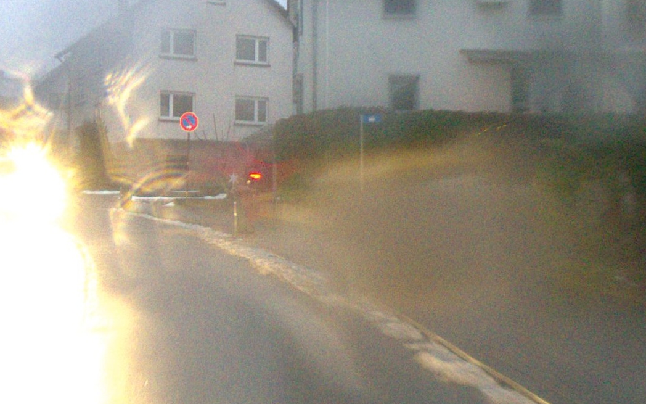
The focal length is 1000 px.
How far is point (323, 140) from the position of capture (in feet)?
72.1

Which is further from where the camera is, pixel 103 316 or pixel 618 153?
pixel 618 153

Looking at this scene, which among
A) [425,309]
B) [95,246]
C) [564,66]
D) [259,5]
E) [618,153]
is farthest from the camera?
[259,5]

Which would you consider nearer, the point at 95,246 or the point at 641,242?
the point at 641,242

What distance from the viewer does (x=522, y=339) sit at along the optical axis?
27.8 feet

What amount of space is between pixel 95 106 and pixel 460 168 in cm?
3616

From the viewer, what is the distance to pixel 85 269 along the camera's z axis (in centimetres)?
1437

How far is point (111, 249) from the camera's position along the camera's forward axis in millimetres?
17841

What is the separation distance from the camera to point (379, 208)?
839 inches

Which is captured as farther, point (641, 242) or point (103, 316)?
point (641, 242)

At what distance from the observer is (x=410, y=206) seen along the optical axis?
2122 centimetres

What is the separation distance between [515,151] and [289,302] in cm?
1120

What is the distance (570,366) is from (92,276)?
8033 millimetres

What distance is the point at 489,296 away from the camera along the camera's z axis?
10978mm

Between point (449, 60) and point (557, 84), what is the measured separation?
4.61m

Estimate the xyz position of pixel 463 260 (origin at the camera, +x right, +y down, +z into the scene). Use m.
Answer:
(1.94, 0.77, 14.04)

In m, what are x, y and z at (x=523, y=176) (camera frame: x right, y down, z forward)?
(4.24, -0.53, 21.50)

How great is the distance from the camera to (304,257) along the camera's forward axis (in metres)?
15.8

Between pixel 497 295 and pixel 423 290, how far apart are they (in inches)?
36.3

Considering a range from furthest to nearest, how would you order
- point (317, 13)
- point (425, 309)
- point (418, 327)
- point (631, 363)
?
point (317, 13) > point (425, 309) > point (418, 327) > point (631, 363)

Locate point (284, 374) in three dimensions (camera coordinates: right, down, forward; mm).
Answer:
(-292, 1238, 7548)

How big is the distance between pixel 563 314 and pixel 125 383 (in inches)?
171

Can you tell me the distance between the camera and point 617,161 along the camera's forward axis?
40.9 feet
